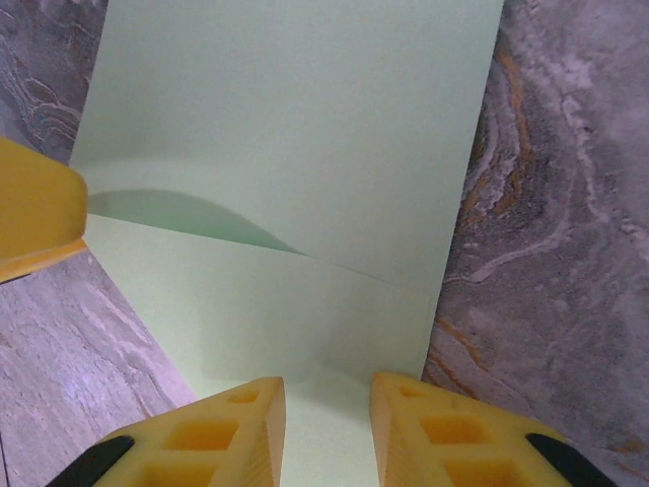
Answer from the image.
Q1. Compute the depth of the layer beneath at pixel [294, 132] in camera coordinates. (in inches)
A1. 3.6 in

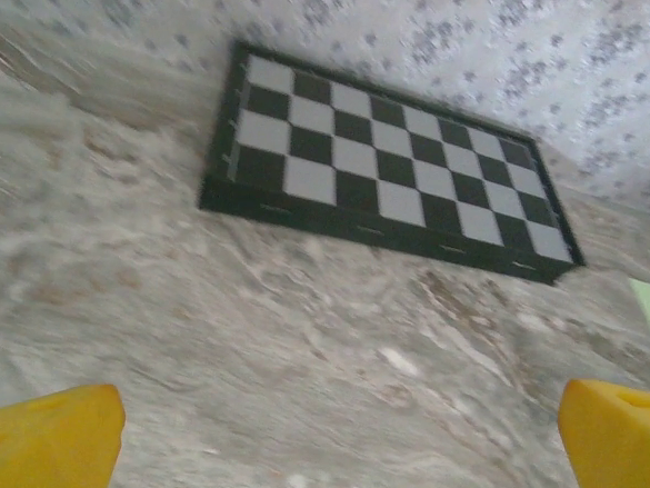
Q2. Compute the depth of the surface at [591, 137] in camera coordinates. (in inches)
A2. 20.3 in

